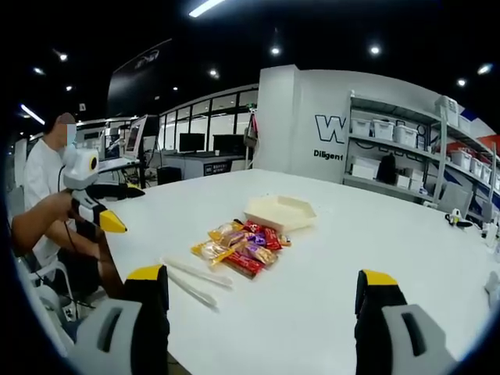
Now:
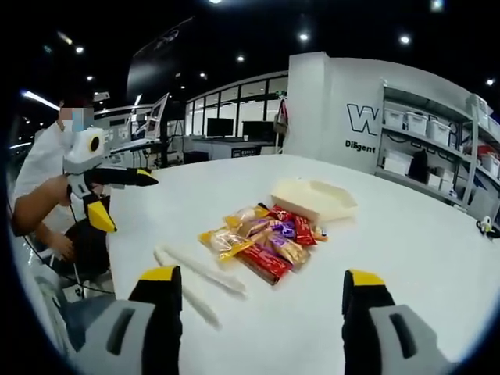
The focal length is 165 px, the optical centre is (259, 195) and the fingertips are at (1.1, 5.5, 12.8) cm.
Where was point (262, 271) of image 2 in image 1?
[243, 270]
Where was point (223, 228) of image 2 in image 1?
[209, 241]
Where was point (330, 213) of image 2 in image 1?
[293, 224]
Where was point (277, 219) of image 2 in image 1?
[251, 232]
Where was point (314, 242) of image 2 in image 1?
[280, 247]
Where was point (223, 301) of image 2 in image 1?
[217, 293]
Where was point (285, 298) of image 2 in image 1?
[261, 288]
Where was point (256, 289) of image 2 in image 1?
[239, 283]
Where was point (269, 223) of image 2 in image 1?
[245, 235]
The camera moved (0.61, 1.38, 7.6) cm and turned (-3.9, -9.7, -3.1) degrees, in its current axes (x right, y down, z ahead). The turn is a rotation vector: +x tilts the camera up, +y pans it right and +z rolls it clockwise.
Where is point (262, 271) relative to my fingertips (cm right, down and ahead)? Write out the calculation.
In image 1: (243, 270)
Lens distortion: too large to triangulate
Estimated depth ≈ 17.8 cm
Right of the camera ≈ 0.3 cm
Down from the camera ≈ 8.8 cm
Offset = (right, down, depth) - fingertips = (0.3, 8.8, 17.8) - (1.1, 5.5, 12.8) = (-0.8, 3.3, 5.0) cm
Between the fingers? no
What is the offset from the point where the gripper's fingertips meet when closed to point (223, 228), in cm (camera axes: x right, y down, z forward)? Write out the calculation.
In image 1: (209, 241)
Lens distortion: too large to triangulate
Estimated depth ≈ 23.8 cm
Right of the camera ≈ -5.4 cm
Down from the camera ≈ 4.9 cm
Offset = (right, down, depth) - fingertips = (-5.4, 4.9, 23.8) - (1.1, 5.5, 12.8) = (-6.5, -0.6, 11.0) cm
Between the fingers? no
